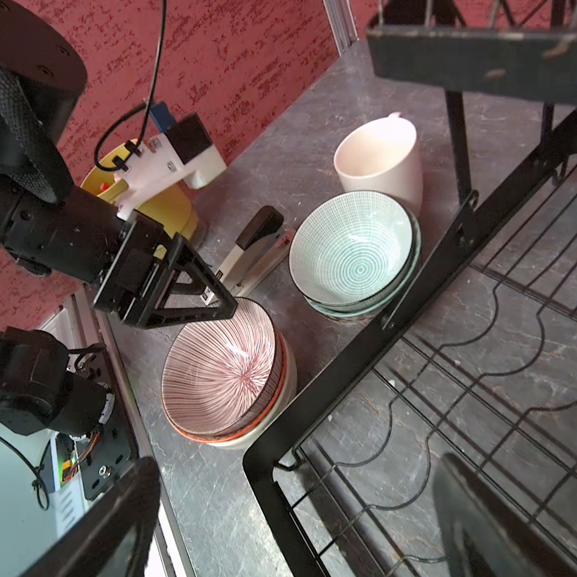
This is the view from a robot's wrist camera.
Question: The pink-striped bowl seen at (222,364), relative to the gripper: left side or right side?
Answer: Left.

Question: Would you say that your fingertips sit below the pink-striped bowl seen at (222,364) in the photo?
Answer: Yes.

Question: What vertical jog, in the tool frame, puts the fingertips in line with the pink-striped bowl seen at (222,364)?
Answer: Down: 12.9 cm.

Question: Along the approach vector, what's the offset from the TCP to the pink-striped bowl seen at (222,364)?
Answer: 20.4 cm.

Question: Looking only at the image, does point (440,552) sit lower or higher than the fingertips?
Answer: Lower.

